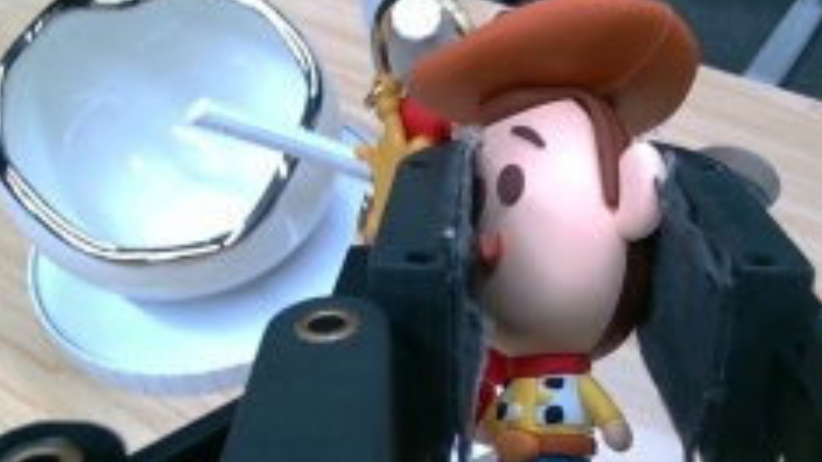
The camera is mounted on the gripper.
The glossy white bowl at [166, 208] would fall on which page of a book spread, left or right, if the image is printed as-is?

Left.

Where would the small cowboy figurine keychain at [568, 75] land, top or bottom, once the image is given a quarter-turn counterclockwise?

Top.

If the camera turned toward the glossy white bowl at [166, 208] and badly overshot, from which edge of the view would the glossy white bowl at [166, 208] leave, right or left?

Right.

